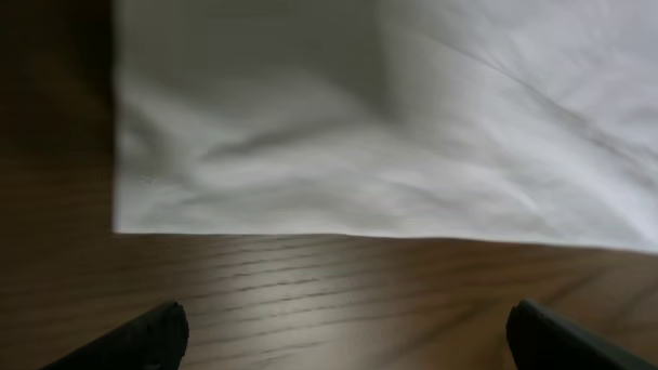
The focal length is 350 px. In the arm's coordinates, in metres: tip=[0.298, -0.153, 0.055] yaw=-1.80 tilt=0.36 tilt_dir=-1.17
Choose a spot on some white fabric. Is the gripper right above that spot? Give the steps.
White fabric: at (479, 119)
Going straight down, the gripper lands at: (303, 236)
Offset right in the image ≈ 0.084 m
Offset up in the image ≈ 0.050 m
Image right, in the arm's axes = (cos(yaw), sin(yaw)) = (cos(-1.80), sin(-1.80)) = (-0.227, -0.974)
Image up, in the arm's axes = (-sin(yaw), cos(yaw)) = (0.974, -0.227)
Move = offset right * image right + offset up * image up = 0.084 * (-0.227, -0.974) + 0.050 * (0.974, -0.227) = (0.030, -0.093) m
New position = tip + move = (0.298, -0.153) + (0.030, -0.093) = (0.328, -0.246) m
Distance to move = sqrt(0.030^2 + (-0.093)^2) = 0.098 m
Lined up (within 0.02 m)? 0.098 >= 0.02, so no
